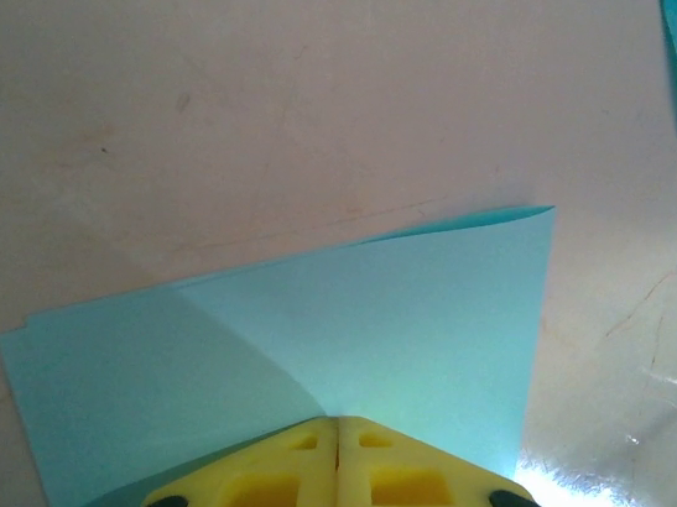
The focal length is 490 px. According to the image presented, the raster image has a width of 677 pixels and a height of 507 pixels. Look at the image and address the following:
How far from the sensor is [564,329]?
13.1 centimetres

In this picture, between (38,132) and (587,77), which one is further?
(587,77)

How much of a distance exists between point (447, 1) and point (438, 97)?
0.015 m

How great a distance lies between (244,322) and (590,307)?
0.341 ft

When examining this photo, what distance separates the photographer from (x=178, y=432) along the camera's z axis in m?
0.073

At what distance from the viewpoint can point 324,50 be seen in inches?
2.71

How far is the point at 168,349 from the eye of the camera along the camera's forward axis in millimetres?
69

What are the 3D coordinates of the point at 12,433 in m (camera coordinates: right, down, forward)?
(-0.041, 0.023, 0.060)

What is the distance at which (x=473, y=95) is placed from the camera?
0.087 m

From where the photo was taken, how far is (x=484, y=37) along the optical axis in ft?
0.278

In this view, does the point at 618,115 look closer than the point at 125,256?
No

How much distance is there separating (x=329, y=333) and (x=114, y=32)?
2.15 inches

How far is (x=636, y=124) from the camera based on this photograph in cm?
12.1

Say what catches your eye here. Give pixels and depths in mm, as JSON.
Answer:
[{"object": "sheet", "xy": [404, 324], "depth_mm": 95}]

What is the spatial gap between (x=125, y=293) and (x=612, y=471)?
0.640 feet

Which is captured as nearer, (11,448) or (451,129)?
(11,448)

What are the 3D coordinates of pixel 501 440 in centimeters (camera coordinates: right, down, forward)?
(4.4, 5.0, 12.9)

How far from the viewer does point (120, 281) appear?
6.2 cm
